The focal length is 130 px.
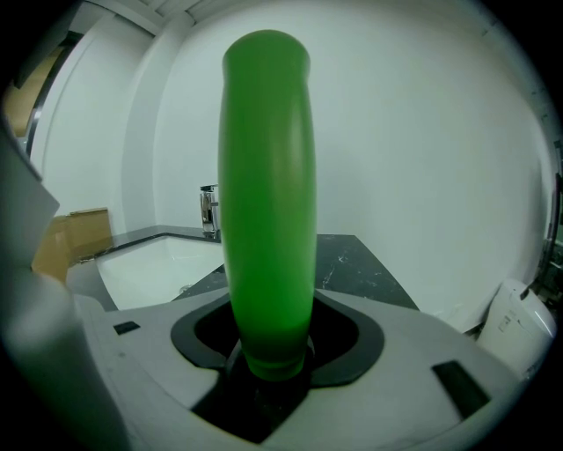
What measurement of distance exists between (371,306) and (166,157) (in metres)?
0.893

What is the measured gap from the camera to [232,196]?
0.052 m

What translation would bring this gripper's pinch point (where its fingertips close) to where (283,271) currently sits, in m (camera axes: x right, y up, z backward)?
(0.009, 0.033, 0.052)

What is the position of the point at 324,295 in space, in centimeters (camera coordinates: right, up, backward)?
(3.1, -5.1, -8.5)

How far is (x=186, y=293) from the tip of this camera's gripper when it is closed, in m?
0.126

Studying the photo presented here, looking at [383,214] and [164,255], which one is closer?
[383,214]

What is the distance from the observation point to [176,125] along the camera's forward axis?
1.581ft

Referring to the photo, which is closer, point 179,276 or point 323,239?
point 323,239

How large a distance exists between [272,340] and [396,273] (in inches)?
20.56

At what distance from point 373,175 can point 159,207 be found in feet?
3.280

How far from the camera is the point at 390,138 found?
0.979 ft

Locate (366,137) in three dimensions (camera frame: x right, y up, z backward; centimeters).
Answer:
(26.4, 26.1, -32.0)

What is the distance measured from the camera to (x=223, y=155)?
0.052 meters

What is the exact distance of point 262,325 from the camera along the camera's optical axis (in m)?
0.059

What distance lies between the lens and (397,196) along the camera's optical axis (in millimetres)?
326

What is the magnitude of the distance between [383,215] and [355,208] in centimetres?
9.5

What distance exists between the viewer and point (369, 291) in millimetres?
136

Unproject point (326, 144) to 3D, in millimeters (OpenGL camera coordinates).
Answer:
(143, 240, -357)

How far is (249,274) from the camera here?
5.5 cm

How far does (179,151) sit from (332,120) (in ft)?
2.191

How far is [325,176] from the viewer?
14.79 inches

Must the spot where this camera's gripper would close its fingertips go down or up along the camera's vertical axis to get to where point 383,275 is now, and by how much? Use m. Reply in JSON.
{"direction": "down", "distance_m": 0.024}

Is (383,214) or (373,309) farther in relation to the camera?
(383,214)

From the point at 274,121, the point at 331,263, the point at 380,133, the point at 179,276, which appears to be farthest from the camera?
the point at 179,276

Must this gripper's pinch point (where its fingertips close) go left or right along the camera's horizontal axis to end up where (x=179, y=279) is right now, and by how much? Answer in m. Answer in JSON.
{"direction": "left", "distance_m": 0.349}

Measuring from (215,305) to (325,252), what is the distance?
0.236m

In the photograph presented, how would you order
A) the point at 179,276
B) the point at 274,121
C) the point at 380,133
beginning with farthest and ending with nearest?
the point at 179,276 → the point at 380,133 → the point at 274,121
